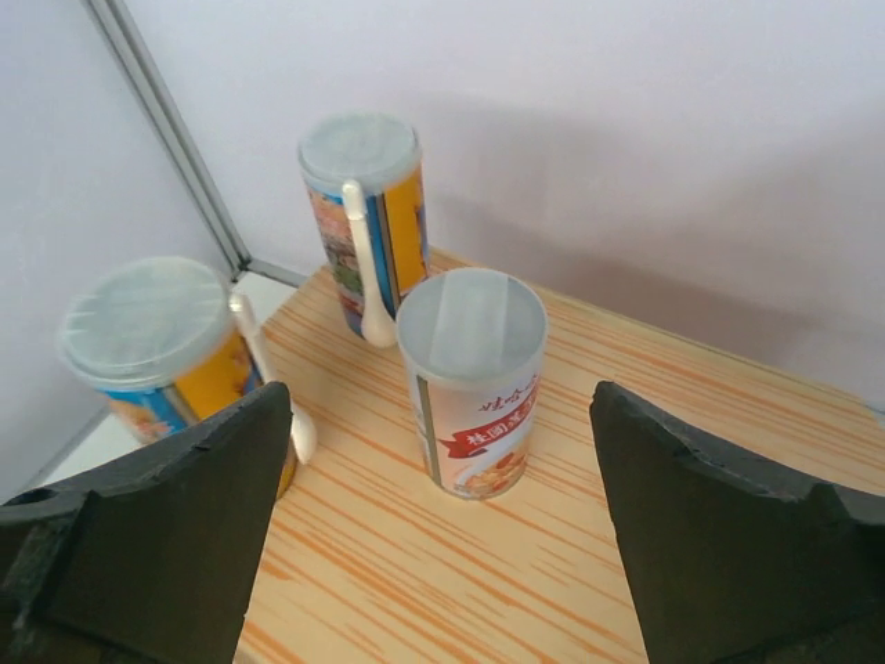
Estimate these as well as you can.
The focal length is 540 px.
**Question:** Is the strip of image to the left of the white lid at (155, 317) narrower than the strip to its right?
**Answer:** yes

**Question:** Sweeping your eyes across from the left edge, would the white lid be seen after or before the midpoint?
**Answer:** before

